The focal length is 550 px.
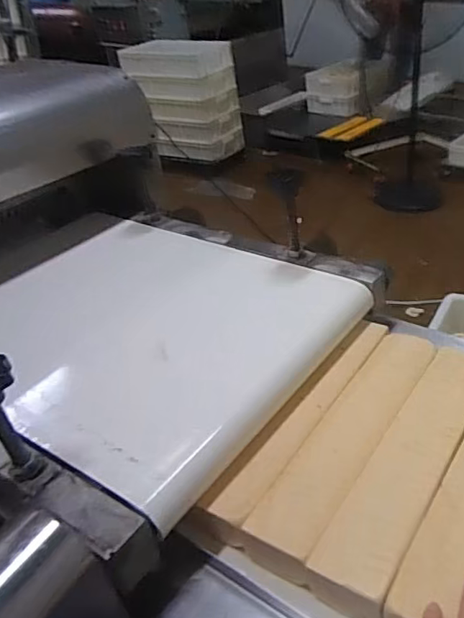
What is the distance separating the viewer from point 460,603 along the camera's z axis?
43.3cm

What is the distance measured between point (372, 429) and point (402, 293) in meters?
2.031

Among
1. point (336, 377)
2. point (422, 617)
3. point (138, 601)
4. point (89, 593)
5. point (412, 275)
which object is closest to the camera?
point (422, 617)

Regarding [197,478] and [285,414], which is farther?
[285,414]

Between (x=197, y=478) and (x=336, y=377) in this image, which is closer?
(x=197, y=478)

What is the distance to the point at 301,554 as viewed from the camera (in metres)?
0.515

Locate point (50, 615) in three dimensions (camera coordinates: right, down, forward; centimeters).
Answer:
(-13.7, 23.9, 45.3)

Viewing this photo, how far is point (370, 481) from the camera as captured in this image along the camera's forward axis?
0.555 m

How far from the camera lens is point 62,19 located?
1.598 m

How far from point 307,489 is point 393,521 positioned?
9.7 cm

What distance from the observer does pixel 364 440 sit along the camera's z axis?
23.74 inches

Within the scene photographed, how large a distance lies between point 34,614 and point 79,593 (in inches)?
1.36

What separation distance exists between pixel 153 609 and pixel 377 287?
1.602ft

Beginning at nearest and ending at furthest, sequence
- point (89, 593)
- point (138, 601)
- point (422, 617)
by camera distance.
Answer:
point (422, 617), point (89, 593), point (138, 601)

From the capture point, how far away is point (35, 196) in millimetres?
1062

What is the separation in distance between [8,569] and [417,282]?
2.331 meters

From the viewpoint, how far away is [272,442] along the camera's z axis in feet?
2.049

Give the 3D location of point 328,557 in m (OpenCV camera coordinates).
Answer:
(0.091, 0.231, 0.498)

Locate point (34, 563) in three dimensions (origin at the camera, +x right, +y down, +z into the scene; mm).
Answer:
(-153, 204, 467)

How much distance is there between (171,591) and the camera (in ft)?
1.824

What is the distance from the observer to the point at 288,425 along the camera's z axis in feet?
2.101

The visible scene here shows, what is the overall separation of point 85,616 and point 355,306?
495 mm
